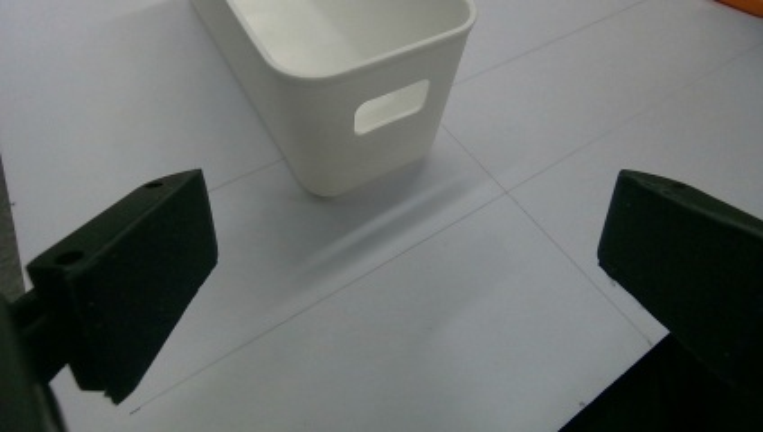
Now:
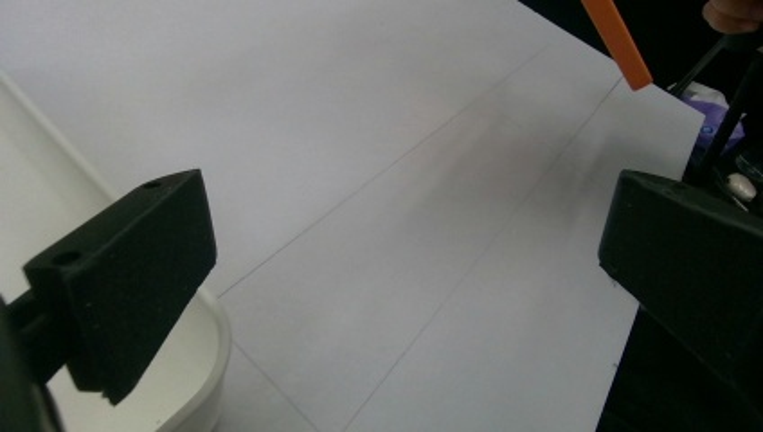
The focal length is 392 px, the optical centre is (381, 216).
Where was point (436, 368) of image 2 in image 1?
[601, 168]
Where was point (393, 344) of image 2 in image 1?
[563, 147]
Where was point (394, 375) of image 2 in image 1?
[563, 165]
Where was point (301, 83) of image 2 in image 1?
out of view
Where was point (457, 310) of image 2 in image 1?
[627, 137]
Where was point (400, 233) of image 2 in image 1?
[577, 78]
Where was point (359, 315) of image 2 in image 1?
[535, 124]
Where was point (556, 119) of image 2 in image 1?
out of view
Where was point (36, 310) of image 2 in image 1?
on the gripper
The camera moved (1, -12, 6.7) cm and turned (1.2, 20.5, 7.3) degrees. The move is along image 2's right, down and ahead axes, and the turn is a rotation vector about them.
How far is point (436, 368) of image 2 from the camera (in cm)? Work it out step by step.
Same point in image 1: (601, 168)
Lens distortion: small
Without the rotation = (601, 168) rotated by (-1.2, -20.5, -7.3) degrees = (436, 165)
Shift in y = 165 - 368 = -203 px
Pixels from centre = 165 - 216 = -51 px
Depth = (focal length · move down - pixels from centre · move ahead) / shift = (392 · (-12) - (-51) · 6.7) / (-203) = (-4704 - (-341.7)) / (-203) = -4362.3 / (-203) = 21.5 cm
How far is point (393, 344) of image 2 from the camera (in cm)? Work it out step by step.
Same point in image 1: (563, 147)
Lens distortion: small
Without the rotation = (563, 147) rotated by (-1.2, -20.5, -7.3) degrees = (403, 149)
Shift in y = 149 - 344 = -195 px
Pixels from centre = 149 - 216 = -67 px
Depth = (focal length · move down - pixels from centre · move ahead) / shift = (392 · (-12) - (-67) · 6.7) / (-195) = (-4704 - (-448.9)) / (-195) = -4255.1 / (-195) = 21.8 cm
